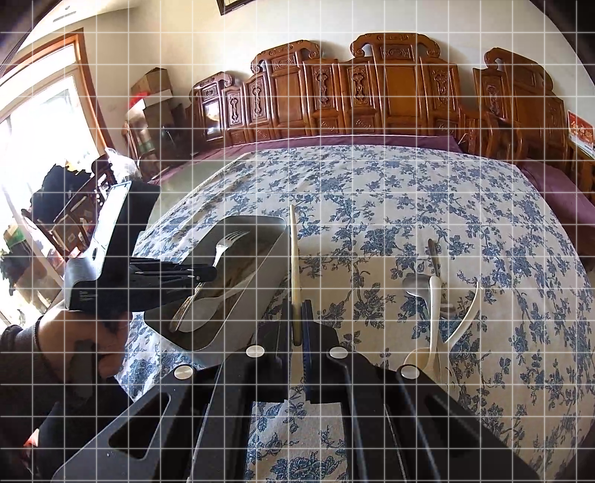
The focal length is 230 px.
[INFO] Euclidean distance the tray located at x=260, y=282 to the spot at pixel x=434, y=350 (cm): 19.3
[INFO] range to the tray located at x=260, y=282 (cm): 24.9
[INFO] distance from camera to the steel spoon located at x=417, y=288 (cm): 23.7
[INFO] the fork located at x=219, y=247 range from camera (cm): 32.8
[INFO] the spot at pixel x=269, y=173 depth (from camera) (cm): 60.0
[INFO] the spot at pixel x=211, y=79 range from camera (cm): 136.6
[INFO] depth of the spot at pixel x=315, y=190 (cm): 47.1
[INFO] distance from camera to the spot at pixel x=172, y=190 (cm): 73.9
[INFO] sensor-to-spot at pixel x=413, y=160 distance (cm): 51.1
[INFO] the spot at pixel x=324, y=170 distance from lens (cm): 54.3
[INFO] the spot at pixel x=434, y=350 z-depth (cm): 16.7
